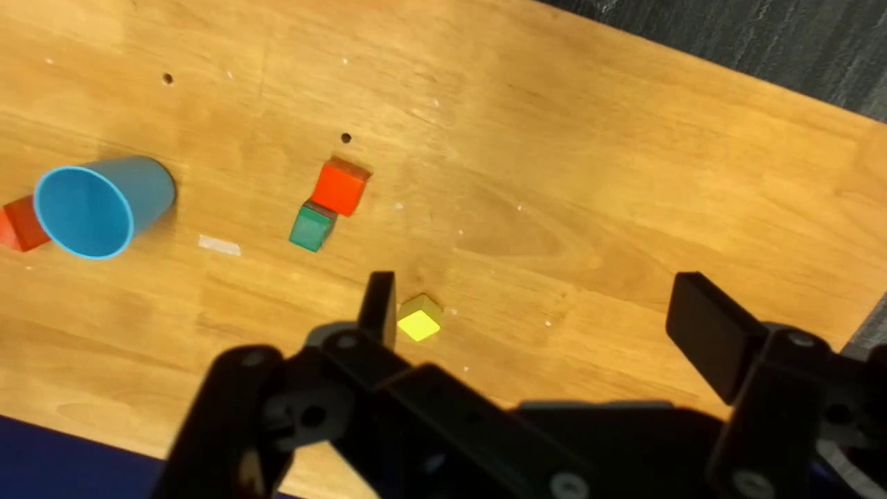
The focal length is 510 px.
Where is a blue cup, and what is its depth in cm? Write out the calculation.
Position in the image: (102, 199)
Edges: (99, 161), (113, 255)
Span in pixels = sqrt((113 - 99)^2 + (255 - 161)^2) = 95 px
Real span ≈ 8.0 cm
Depth = focal length * real span / span in pixels = 510 * 8.0 / 95 = 42.9 cm
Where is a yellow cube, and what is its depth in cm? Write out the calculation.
Position in the image: (420, 314)
Edges: (405, 302), (435, 332)
Span in pixels = sqrt((435 - 405)^2 + (332 - 302)^2) = 42 px
Real span ≈ 4.1 cm
Depth = focal length * real span / span in pixels = 510 * 4.1 / 42 = 49.8 cm
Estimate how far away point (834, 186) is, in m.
0.440
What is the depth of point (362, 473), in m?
0.108
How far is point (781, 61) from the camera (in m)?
1.069
